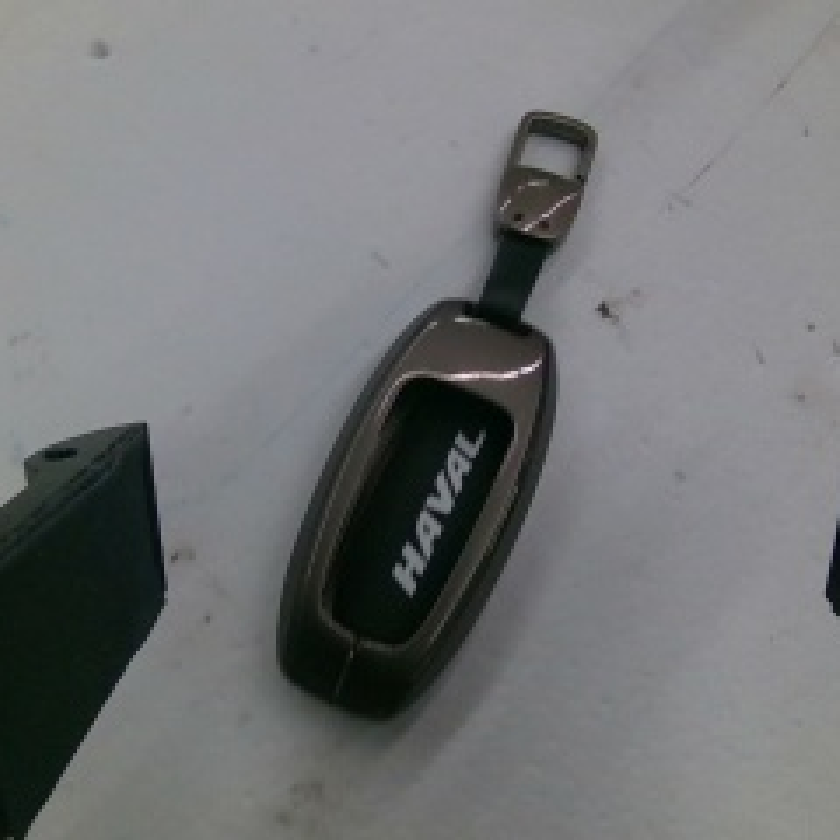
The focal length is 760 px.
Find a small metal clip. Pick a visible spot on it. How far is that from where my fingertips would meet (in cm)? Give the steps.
Where the fingertips would meet: pixel (485, 470), depth: about 11.4 cm
Small metal clip: pixel (540, 194), depth: about 18.8 cm
Ahead = object depth - fingertip depth = 18.8 - 11.4 = 7.4 cm
Right of the fingertips: about 2.0 cm
Down from the fingertips: about -6.4 cm
Straight-line distance = sqrt(ahead^2 + right^2 + down^2) = sqrt(7.4^2 + 2.0^2 + (-6.4)^2) = 10.0 cm
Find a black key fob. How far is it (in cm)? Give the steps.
Location: (421, 498)
Opposite edges: (372, 376), (542, 449)
Span in the image = sqrt((542 - 372)^2 + (449 - 376)^2) = 185 px
Actual span: about 3.9 cm
Depth = focal length * actual span / span in the image = 760 * 3.9 / 185 = 16.0 cm
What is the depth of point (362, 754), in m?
0.15
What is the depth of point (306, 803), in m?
0.15
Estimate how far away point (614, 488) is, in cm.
17.2
